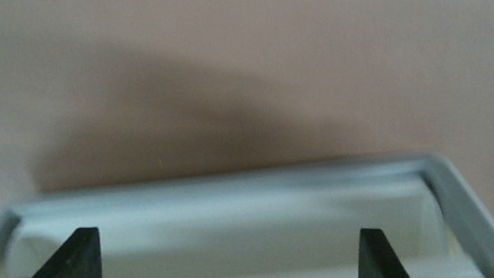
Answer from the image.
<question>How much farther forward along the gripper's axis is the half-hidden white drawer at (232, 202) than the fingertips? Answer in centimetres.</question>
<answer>The half-hidden white drawer at (232, 202) lies ahead of the gripper tips, along the gripper axis, by 10.0 cm.</answer>
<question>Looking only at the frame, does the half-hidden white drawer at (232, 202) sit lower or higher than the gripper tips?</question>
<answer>In the frame, the half-hidden white drawer at (232, 202) appears higher than the gripper tips.</answer>
